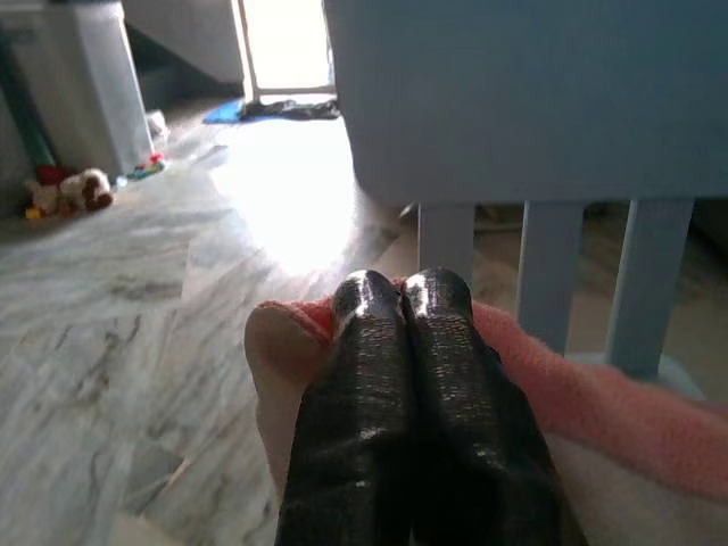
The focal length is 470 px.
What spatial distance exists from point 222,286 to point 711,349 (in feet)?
3.448

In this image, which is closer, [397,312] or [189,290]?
[397,312]

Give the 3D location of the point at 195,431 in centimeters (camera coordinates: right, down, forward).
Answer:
(-29.9, 27.2, 80.1)

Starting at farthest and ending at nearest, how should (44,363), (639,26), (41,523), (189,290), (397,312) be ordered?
(189,290)
(44,363)
(41,523)
(639,26)
(397,312)

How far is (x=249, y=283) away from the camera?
44.72 inches

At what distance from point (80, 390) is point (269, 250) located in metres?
0.552

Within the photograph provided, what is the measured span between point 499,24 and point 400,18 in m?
0.074

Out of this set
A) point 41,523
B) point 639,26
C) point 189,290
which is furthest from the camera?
point 189,290

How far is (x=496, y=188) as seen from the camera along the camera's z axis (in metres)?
0.386

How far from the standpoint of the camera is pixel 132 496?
2.348 feet

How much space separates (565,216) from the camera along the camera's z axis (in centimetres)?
40.1

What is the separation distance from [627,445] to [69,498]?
86.9 centimetres

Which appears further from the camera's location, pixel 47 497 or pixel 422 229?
pixel 47 497

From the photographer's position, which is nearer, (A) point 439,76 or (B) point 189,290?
(A) point 439,76

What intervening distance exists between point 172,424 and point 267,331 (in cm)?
81.9

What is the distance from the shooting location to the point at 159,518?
685 millimetres

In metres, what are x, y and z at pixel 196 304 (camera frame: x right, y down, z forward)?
(-0.398, 0.068, 1.075)

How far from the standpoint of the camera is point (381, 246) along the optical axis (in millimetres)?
1254

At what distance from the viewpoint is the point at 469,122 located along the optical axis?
1.199ft

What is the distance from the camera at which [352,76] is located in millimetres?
352

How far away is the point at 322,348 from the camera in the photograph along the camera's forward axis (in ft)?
0.316

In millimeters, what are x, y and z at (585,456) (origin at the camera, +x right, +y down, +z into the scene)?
(42, 35, 89)

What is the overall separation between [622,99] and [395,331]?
377 mm
